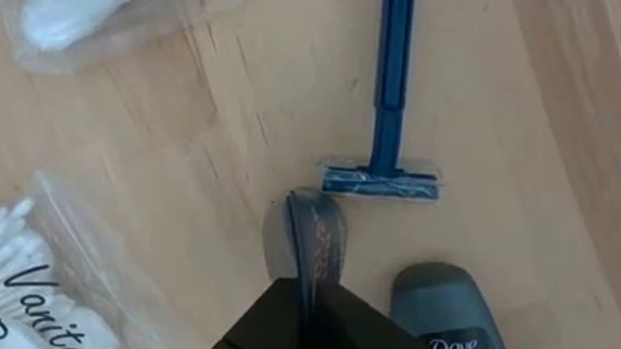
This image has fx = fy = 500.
Depth of point (283, 97) from the viewer?
A) 18.6 centimetres
B) 31.4 centimetres
Answer: A
camera to point (43, 145) distance pls
A) 18.9 centimetres
B) 10.3 centimetres
Answer: A
If you measured straight from point (543, 71) to point (283, 97) with a ruler, what would you get?
A) 4.6 centimetres
B) 9.1 centimetres
Answer: B
